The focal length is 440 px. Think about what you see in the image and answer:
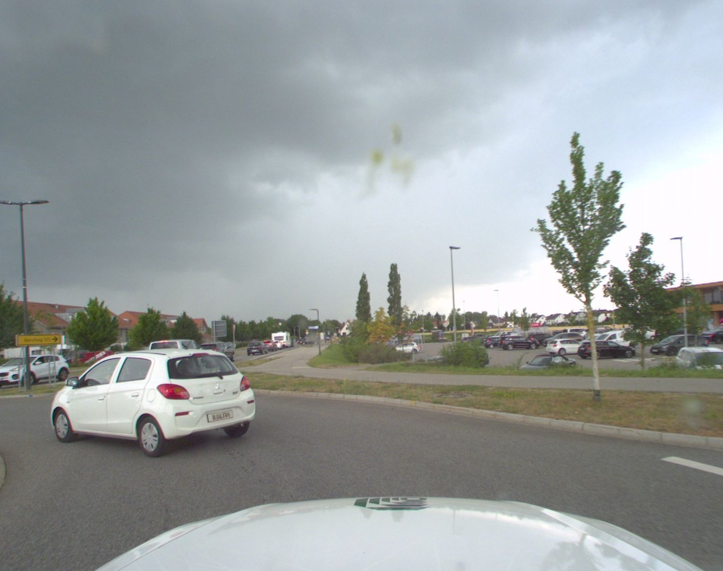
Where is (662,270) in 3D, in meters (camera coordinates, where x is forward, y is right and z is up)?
(16.80, 11.79, 0.57)

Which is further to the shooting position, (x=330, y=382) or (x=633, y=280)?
(x=633, y=280)

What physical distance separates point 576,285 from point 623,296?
894cm

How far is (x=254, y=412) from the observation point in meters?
6.68

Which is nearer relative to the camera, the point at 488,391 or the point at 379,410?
the point at 379,410

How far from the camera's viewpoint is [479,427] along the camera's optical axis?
7073mm

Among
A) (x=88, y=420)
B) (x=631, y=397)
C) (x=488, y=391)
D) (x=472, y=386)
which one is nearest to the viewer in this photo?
(x=88, y=420)

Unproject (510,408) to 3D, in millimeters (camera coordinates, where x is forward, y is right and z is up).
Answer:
(8079, 2836, -2312)

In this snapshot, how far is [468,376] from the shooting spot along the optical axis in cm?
1484

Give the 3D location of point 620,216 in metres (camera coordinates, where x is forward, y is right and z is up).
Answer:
(8.26, 4.90, 1.28)

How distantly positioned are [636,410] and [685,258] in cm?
2842

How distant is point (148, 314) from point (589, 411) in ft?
190

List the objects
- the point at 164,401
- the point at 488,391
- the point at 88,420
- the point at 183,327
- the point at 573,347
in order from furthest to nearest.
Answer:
1. the point at 183,327
2. the point at 573,347
3. the point at 488,391
4. the point at 88,420
5. the point at 164,401

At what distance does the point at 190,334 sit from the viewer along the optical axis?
67526 mm

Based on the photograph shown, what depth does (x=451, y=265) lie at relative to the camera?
2997 centimetres

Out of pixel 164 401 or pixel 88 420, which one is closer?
pixel 164 401

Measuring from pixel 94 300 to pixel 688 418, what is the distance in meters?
48.9

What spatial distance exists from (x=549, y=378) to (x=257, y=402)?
957cm

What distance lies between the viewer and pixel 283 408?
10.3 meters

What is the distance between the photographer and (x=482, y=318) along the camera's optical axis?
70918mm

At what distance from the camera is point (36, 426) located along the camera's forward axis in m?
9.74

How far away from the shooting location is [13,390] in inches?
832

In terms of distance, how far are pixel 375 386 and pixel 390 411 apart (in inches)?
152
